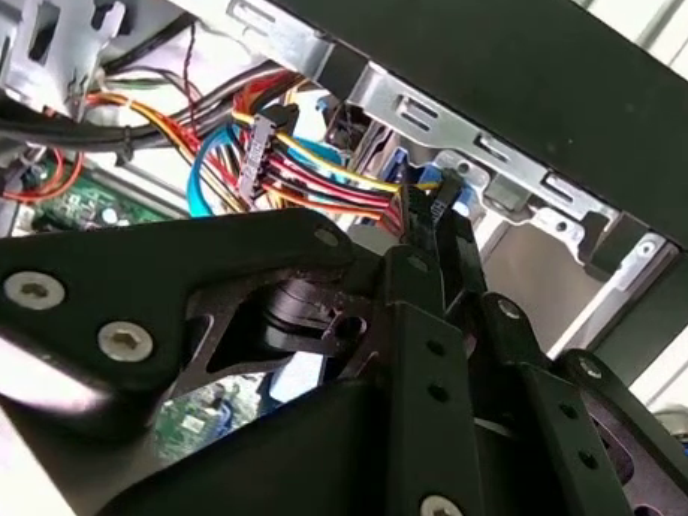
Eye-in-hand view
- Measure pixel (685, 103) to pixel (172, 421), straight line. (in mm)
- ~374 mm
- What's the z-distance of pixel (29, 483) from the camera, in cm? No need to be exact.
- ~7 cm
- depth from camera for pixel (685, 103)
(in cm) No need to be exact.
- ~15 cm
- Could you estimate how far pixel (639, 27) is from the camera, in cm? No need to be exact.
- ~30 cm
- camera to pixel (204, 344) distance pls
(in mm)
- ~97 mm
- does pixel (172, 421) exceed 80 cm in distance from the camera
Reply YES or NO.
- NO
